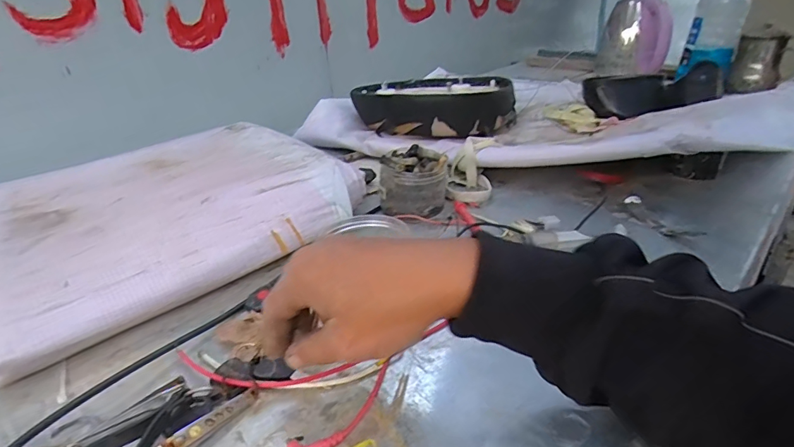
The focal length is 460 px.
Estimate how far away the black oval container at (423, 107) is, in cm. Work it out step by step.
Opposite edges: (356, 111), (515, 104)
True size ≈ 29.6 cm
Size in pixels = √((515 - 356)² + (111 - 104)²) = 159 px
Distance = focal length · true size / size in pixels = 460 · 29.6 / 159 = 85.6 cm
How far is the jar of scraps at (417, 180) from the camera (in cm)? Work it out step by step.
Opposite edges: (414, 144), (414, 215)
True size ≈ 8.8 cm
Size in pixels = 215 - 144 = 71 px
Distance = focal length · true size / size in pixels = 460 · 8.8 / 71 = 57.0 cm
